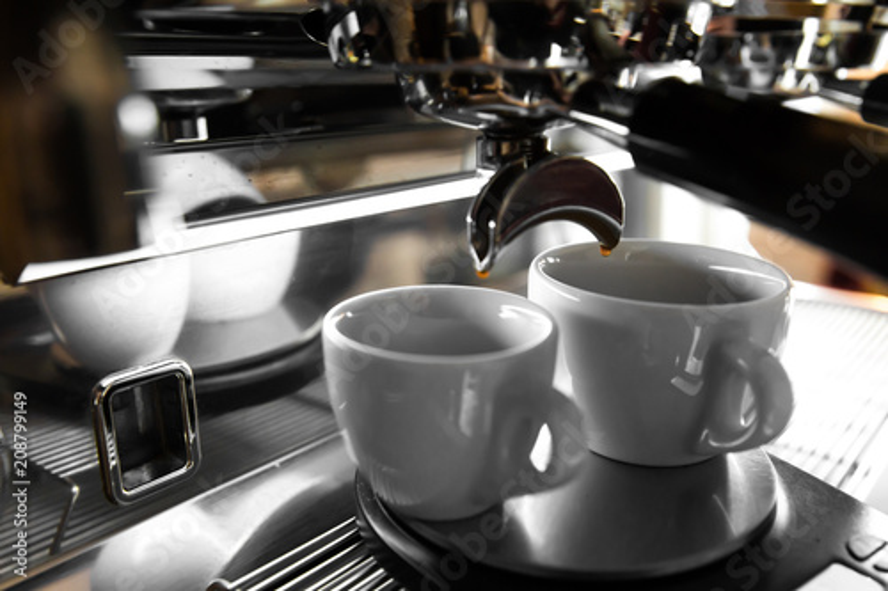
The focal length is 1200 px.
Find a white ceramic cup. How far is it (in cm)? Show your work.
Location: (670, 346)
Edge pixels: (531, 267), (789, 416)
Size in pixels = sqrt((789 - 531)^2 + (416 - 267)^2) = 298 px
True size ≈ 10.0 cm
Depth = focal length * true size / size in pixels = 1200 * 10.0 / 298 = 40.3 cm
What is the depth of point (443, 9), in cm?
32.5
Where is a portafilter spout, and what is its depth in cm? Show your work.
Location: (539, 196)
Edge pixels: (476, 197), (620, 196)
Size in pixels = sqrt((620 - 476)^2 + (197 - 196)^2) = 144 px
True size ≈ 4.2 cm
Depth = focal length * true size / size in pixels = 1200 * 4.2 / 144 = 35.0 cm
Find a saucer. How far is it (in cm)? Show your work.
Location: (608, 520)
Edge pixels: (384, 538), (775, 503)
Size in pixels = sqrt((775 - 384)^2 + (538 - 503)^2) = 393 px
True size ≈ 12.6 cm
Depth = focal length * true size / size in pixels = 1200 * 12.6 / 393 = 38.5 cm
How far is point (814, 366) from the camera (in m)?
0.545
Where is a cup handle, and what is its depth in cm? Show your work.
Location: (730, 403)
Edge pixels: (732, 449), (761, 346)
Size in pixels = sqrt((761 - 732)^2 + (449 - 346)^2) = 107 px
True size ≈ 3.5 cm
Depth = focal length * true size / size in pixels = 1200 * 3.5 / 107 = 39.3 cm
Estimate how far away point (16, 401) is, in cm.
38.8
